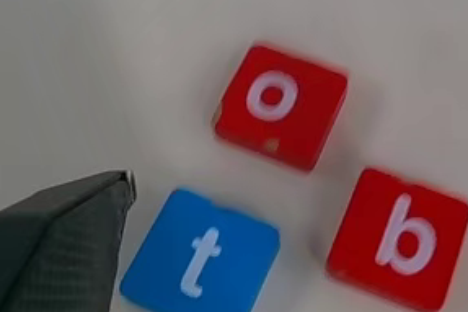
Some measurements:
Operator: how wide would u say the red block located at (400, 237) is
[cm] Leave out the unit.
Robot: 3.1
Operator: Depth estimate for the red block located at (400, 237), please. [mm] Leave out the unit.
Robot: 169
